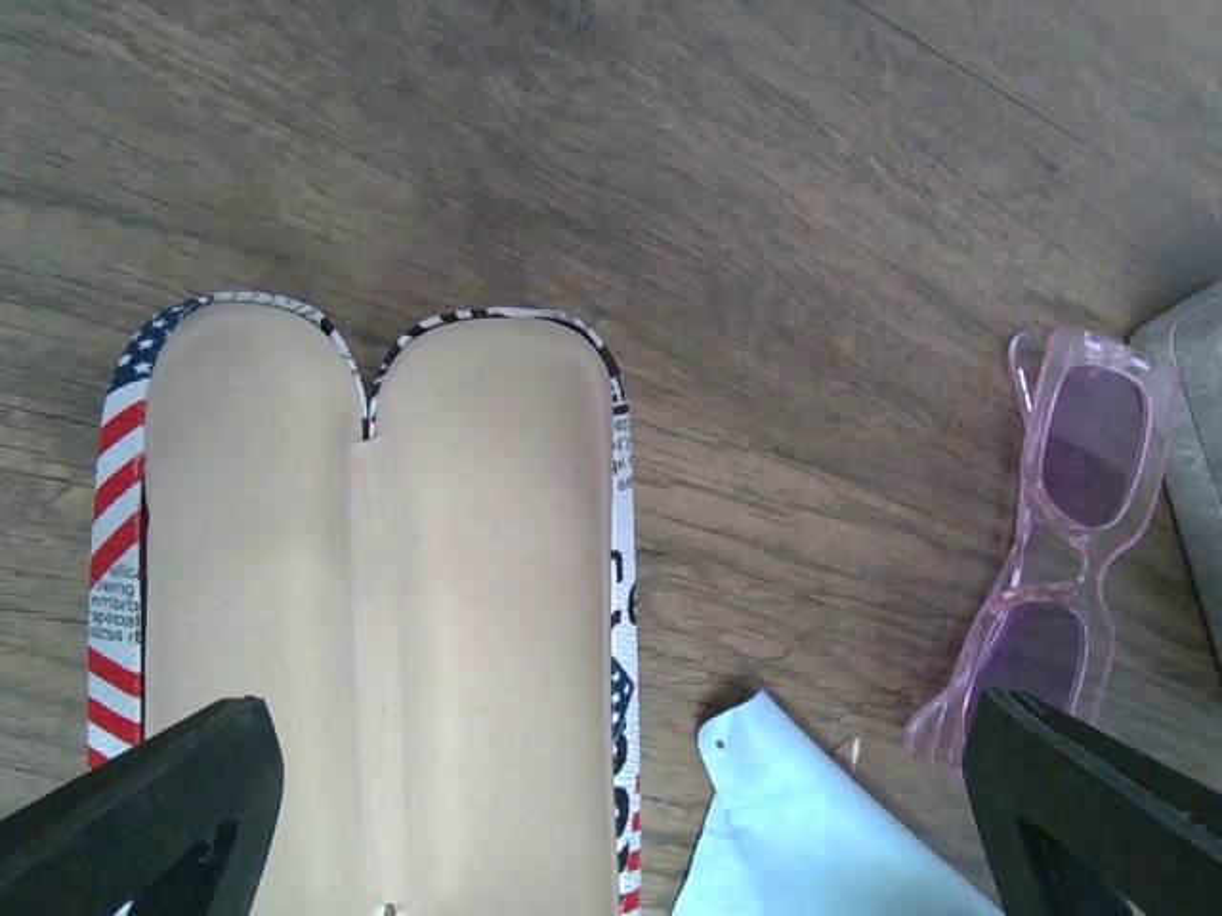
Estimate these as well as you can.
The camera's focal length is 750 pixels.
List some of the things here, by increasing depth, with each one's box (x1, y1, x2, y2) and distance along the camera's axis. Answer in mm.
- open glasses case: [88, 294, 640, 916]; 174 mm
- light blue cloth: [672, 693, 1001, 916]; 217 mm
- pink sunglasses: [905, 328, 1176, 769]; 229 mm

